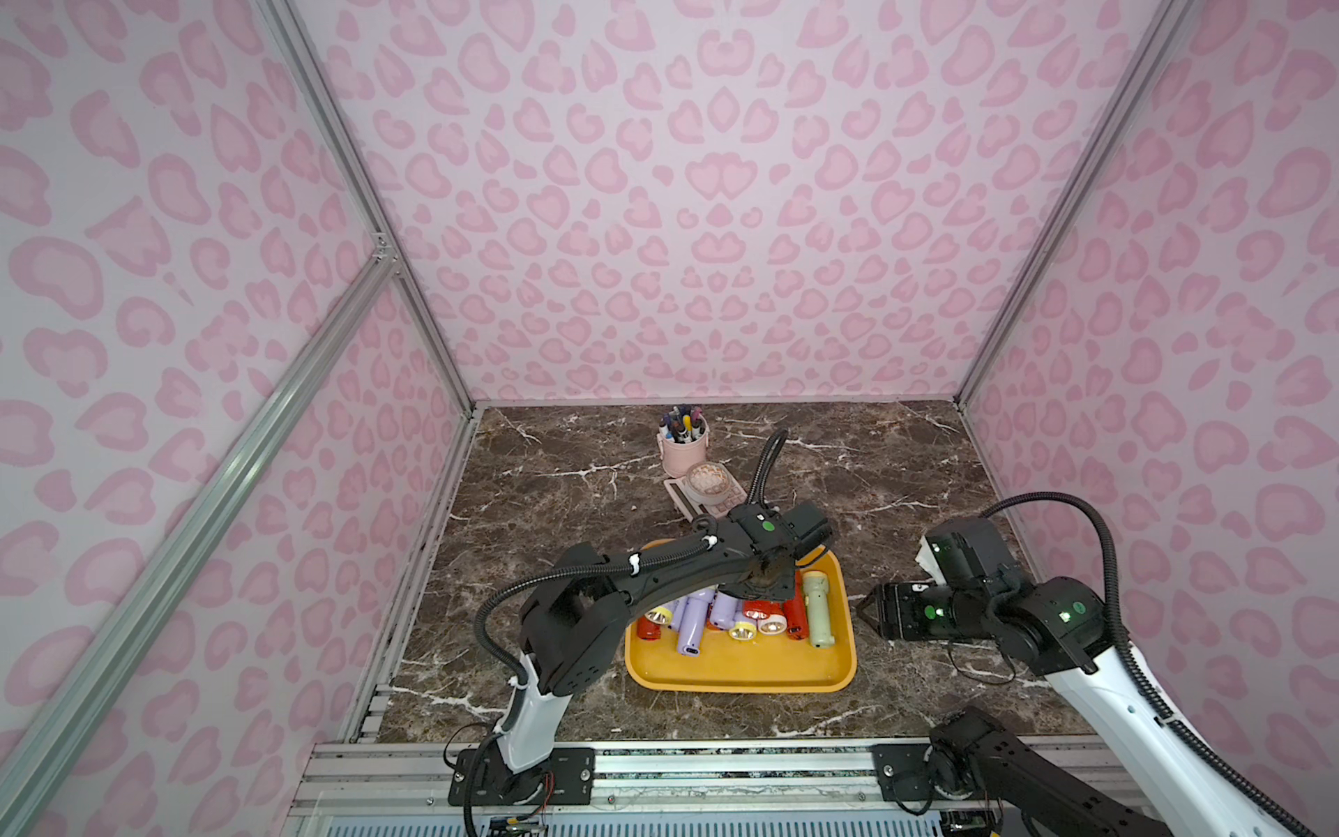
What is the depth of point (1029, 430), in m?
1.056
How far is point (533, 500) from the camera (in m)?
1.064
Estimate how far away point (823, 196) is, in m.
0.917
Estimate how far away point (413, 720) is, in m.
0.805
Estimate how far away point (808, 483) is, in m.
1.080
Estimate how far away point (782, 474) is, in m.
1.095
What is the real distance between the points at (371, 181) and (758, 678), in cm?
104.2
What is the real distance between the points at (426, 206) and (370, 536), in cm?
59.0
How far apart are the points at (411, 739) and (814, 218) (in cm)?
108.2
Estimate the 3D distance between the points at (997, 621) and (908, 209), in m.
0.741
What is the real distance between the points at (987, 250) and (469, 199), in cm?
95.0
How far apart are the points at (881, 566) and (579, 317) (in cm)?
77.4
